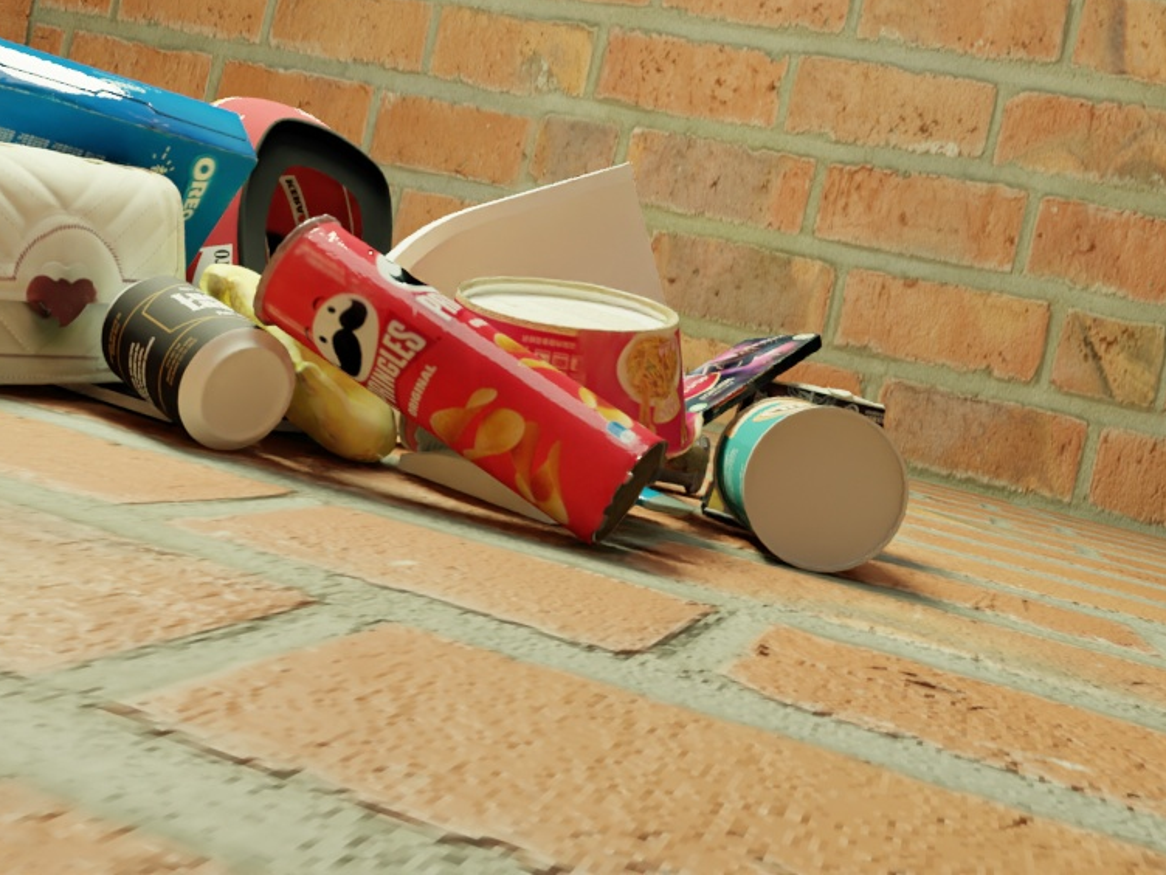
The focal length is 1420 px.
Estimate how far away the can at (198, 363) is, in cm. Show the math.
Edges: (115, 300), (278, 424)
Actual size across the view ≈ 11.9 cm
Size in pixels = √((278 - 115)² + (424 - 300)²) = 205 px
Depth = focal length · actual size / size in pixels = 1420 · 11.9 / 205 = 82.4 cm
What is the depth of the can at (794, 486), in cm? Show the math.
Edges: (706, 498), (908, 497)
Actual size across the view ≈ 13.1 cm
Size in pixels = √((908 - 706)² + (498 - 497)²) = 202 px
Depth = focal length · actual size / size in pixels = 1420 · 13.1 / 202 = 92.1 cm
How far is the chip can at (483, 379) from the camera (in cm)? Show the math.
Edges: (271, 255), (636, 502)
Actual size across the view ≈ 23.8 cm
Size in pixels = √((636 - 271)² + (502 - 255)²) = 441 px
Depth = focal length · actual size / size in pixels = 1420 · 23.8 / 441 = 76.6 cm
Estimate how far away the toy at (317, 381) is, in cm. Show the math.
Edges: (199, 273), (384, 459)
Actual size across the view ≈ 16.7 cm
Size in pixels = √((384 - 199)² + (459 - 273)²) = 262 px
Depth = focal length · actual size / size in pixels = 1420 · 16.7 / 262 = 90.5 cm
